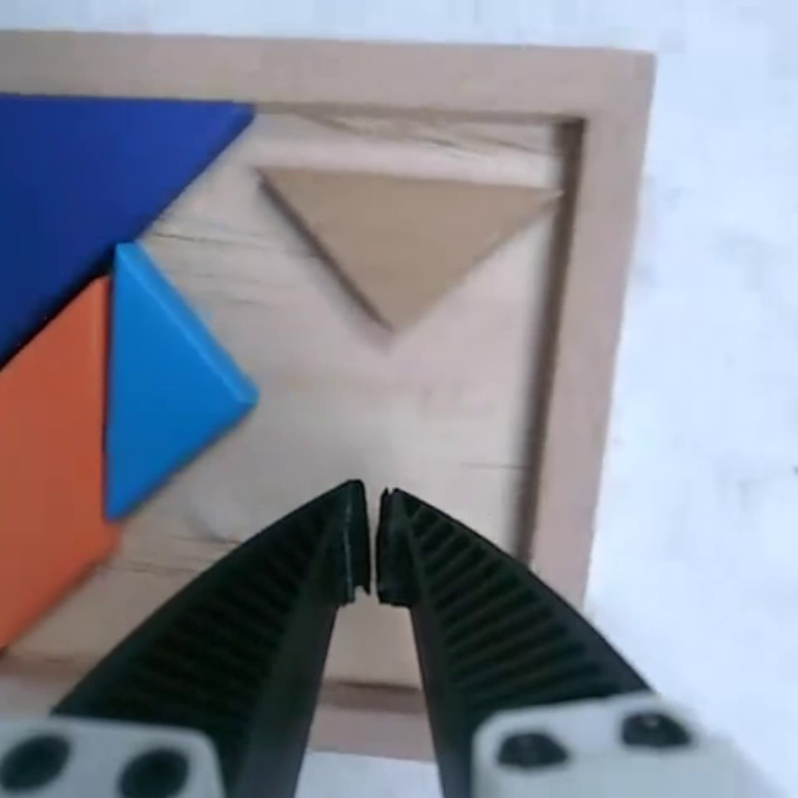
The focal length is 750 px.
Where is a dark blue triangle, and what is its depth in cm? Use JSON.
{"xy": [78, 185], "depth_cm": 12.6}
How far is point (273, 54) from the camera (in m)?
0.124
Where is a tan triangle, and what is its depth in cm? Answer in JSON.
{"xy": [401, 233], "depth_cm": 12.8}
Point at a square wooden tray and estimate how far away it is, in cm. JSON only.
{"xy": [278, 75], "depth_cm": 12.5}
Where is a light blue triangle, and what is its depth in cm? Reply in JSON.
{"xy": [168, 374], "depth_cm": 13.1}
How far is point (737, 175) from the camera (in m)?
0.125
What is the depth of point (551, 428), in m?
0.134
